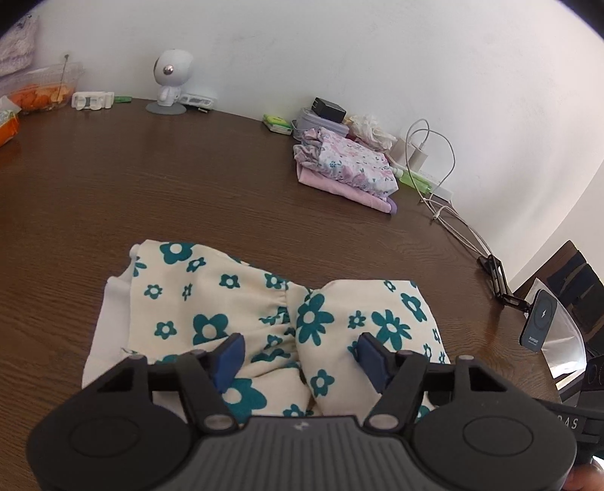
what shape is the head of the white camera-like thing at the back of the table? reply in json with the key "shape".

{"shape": "round"}

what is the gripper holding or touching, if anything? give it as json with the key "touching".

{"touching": "cream cloth with teal flowers"}

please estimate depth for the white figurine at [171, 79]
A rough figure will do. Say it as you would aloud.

three hundred eighty-four millimetres

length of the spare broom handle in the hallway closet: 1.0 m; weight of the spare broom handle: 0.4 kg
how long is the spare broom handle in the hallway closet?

the spare broom handle is 1.0 m long.

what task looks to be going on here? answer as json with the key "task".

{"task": "folding or handling a piece of floral cloth"}

